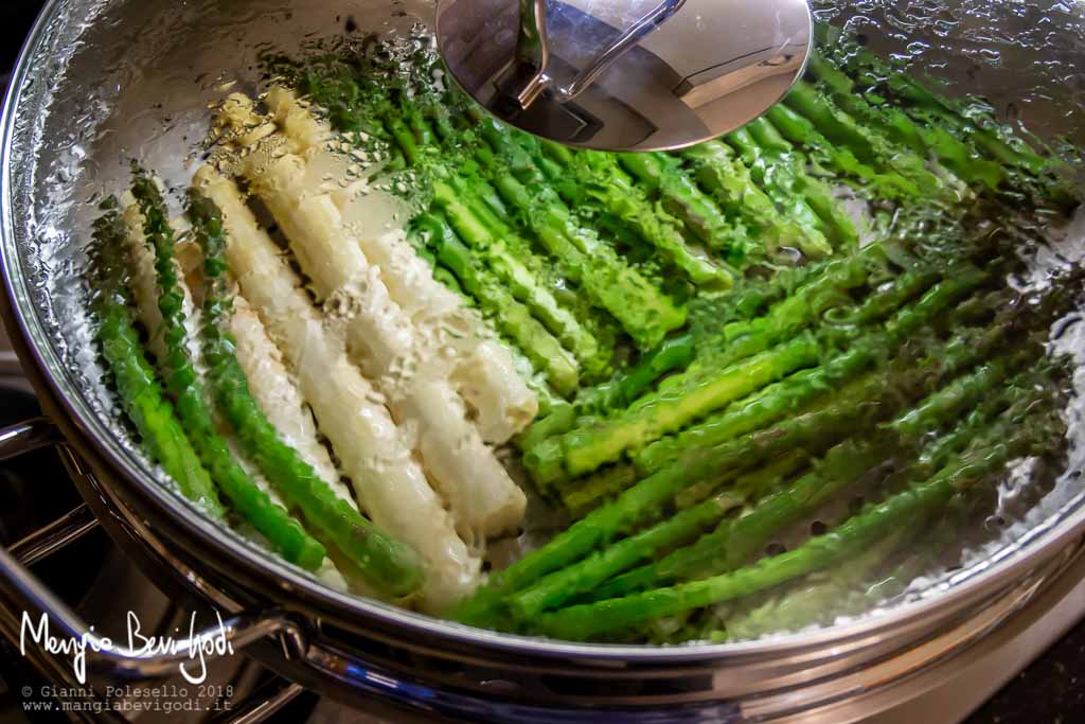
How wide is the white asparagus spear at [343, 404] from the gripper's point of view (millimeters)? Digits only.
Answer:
19
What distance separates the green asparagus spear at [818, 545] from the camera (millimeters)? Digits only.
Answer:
392
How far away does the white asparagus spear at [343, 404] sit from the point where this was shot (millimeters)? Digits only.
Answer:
413
